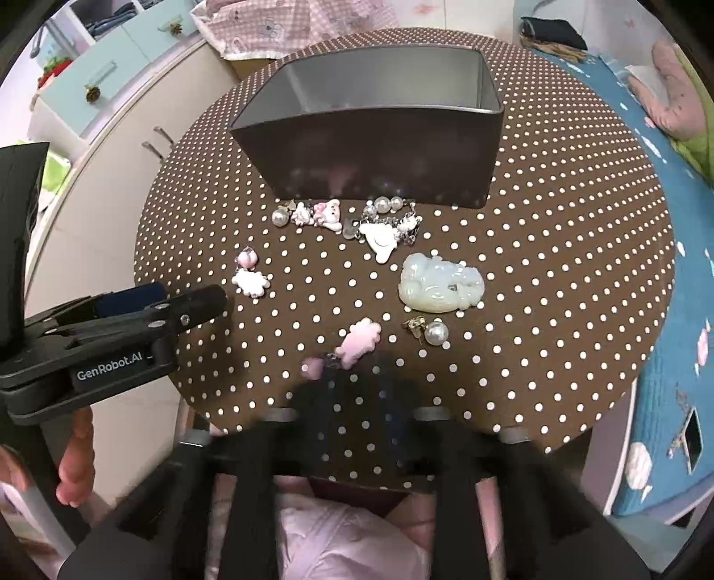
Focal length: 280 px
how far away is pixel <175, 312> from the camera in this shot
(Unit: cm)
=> approximately 11.4 cm
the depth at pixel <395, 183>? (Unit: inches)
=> approximately 5.8 in
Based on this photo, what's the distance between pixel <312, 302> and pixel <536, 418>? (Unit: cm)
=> approximately 13.4 cm
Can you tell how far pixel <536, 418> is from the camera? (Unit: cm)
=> approximately 10.3 cm
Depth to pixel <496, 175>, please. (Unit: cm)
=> approximately 15.3 cm
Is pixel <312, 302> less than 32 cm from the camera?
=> yep
